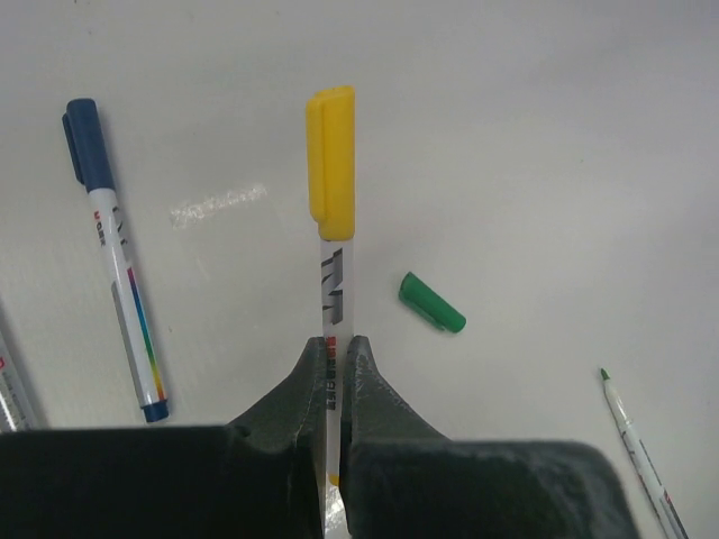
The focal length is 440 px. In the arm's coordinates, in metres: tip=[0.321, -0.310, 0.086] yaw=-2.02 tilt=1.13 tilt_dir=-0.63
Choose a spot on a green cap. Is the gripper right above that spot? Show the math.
Green cap: at (418, 297)
Going straight down, the gripper lands at: (296, 360)
Gap right in the image: about 0.061 m
Gap up in the image: about 0.034 m
Image right, in the arm's axes = (cos(yaw), sin(yaw)) = (cos(-2.02), sin(-2.02)) = (-0.434, -0.901)
Image up, in the arm's axes = (-sin(yaw), cos(yaw)) = (0.901, -0.434)
Move = gap right * image right + gap up * image up = 0.061 * (-0.434, -0.901) + 0.034 * (0.901, -0.434) = (0.004, -0.070) m
Goal = tip + move = (0.321, -0.310) + (0.004, -0.070) = (0.325, -0.380) m
Distance to move = sqrt(0.004^2 + (-0.070)^2) = 0.070 m
Lined up (within 0.02 m)? 0.070 >= 0.02, so no
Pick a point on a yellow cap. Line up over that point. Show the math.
Yellow cap: at (330, 109)
Going straight down, the gripper lands at: (296, 360)
Gap right in the image: about -0.021 m (measured in the arm's xy plane; from this camera angle, the point appears right of the landing spot)
Gap up in the image: about 0.054 m
Image right, in the arm's axes = (cos(yaw), sin(yaw)) = (cos(-2.02), sin(-2.02)) = (-0.434, -0.901)
Image up, in the arm's axes = (-sin(yaw), cos(yaw)) = (0.901, -0.434)
Move = gap right * image right + gap up * image up = -0.021 * (-0.434, -0.901) + 0.054 * (0.901, -0.434) = (0.058, -0.005) m
Goal = tip + move = (0.321, -0.310) + (0.058, -0.005) = (0.379, -0.315) m
Distance to move = sqrt(0.058^2 + (-0.005)^2) = 0.058 m
Lined up before the move (within 0.02 m)? 0.058 >= 0.02, so no
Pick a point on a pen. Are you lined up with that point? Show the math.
Pen: at (81, 122)
Going straight down, the gripper lands at: (296, 360)
Gap right in the image: about -0.101 m
Gap up in the image: about 0.095 m
Image right, in the arm's axes = (cos(yaw), sin(yaw)) = (cos(-2.02), sin(-2.02)) = (-0.434, -0.901)
Image up, in the arm's axes = (-sin(yaw), cos(yaw)) = (0.901, -0.434)
Move = gap right * image right + gap up * image up = -0.101 * (-0.434, -0.901) + 0.095 * (0.901, -0.434) = (0.129, 0.050) m
Goal = tip + move = (0.321, -0.310) + (0.129, 0.050) = (0.450, -0.260) m
Distance to move = sqrt(0.129^2 + 0.050^2) = 0.138 m
Lined up (within 0.02 m)? 0.138 >= 0.02, so no
